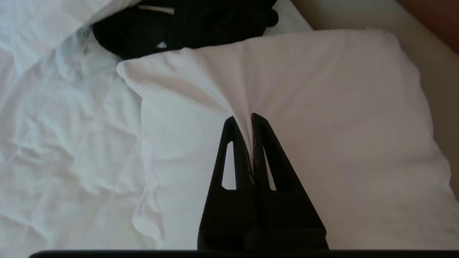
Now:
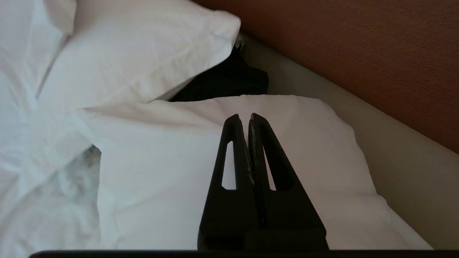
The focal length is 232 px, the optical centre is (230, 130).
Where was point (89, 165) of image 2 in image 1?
[84, 51]
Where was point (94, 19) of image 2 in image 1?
out of view
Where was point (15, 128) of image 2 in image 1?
out of view
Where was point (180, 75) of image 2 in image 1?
out of view
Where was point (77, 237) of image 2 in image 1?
[80, 118]
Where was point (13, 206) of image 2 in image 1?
[17, 84]
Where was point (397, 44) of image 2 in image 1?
out of view
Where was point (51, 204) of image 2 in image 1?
[52, 86]
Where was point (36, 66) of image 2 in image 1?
out of view
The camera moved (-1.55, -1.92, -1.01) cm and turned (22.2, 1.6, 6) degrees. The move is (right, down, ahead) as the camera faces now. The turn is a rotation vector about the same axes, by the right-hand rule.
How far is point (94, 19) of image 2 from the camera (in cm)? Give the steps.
Match in image 1: out of view, so can't triangulate
Depth by eye ≈ 44.0 cm
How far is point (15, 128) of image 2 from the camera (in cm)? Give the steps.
Match in image 1: out of view, so can't triangulate
Depth by eye ≈ 49.9 cm
